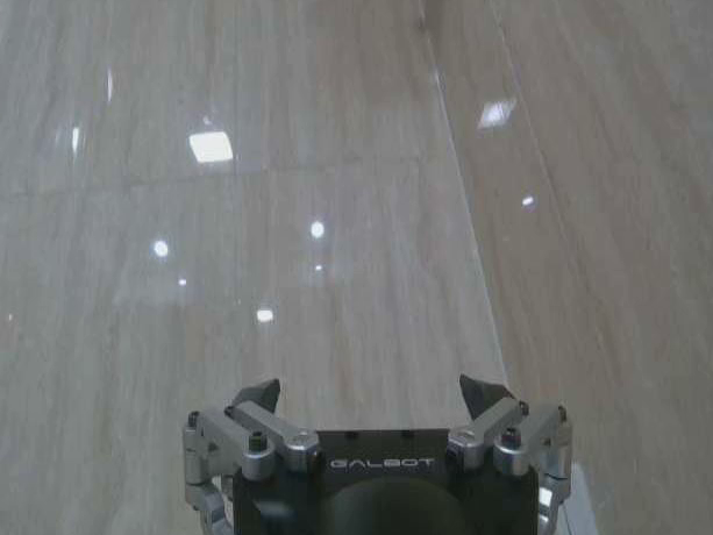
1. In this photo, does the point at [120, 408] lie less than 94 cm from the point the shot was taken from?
yes
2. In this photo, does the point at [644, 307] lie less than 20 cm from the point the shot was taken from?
no
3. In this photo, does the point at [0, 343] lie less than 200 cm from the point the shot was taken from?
yes
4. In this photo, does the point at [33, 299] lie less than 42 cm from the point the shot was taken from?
no
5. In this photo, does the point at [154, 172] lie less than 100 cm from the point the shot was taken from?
yes
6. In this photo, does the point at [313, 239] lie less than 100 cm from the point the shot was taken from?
yes
